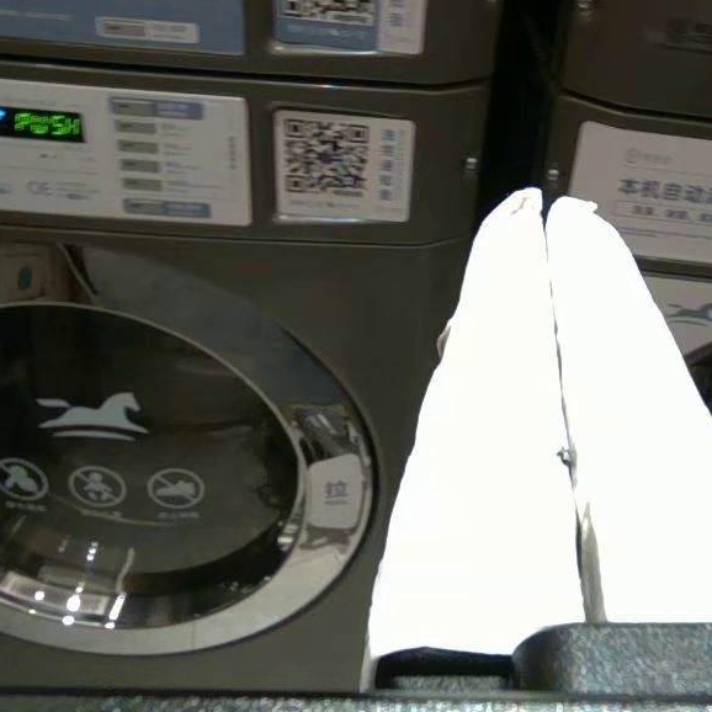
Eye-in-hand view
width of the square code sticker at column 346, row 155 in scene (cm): 10.3
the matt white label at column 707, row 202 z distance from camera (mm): 627
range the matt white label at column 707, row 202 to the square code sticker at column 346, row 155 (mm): 280
